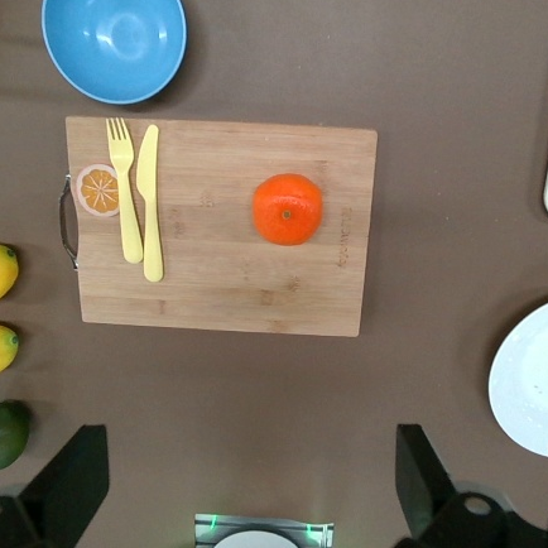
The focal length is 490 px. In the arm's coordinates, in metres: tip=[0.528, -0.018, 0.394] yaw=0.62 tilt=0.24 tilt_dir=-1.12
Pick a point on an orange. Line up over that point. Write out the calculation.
Orange: at (287, 207)
Where the gripper would land: (286, 208)
Gap right in the image ≈ 0.001 m
Gap up in the image ≈ 0.001 m
Image right, in the arm's axes = (cos(yaw), sin(yaw)) = (cos(0.62), sin(0.62)) = (0.814, 0.581)
Image up, in the arm's axes = (-sin(yaw), cos(yaw)) = (-0.581, 0.814)
Move = gap right · image right + gap up · image up = 0.001 · (0.814, 0.581) + 0.001 · (-0.581, 0.814) = (0.000, 0.001) m
New position = tip + move = (0.528, -0.018) + (0.000, 0.001) = (0.528, -0.017) m
Distance to move = √(0.000² + 0.001²) = 0.001 m
Already lined up (within 0.02 m)? 0.001 < 0.02, so yes
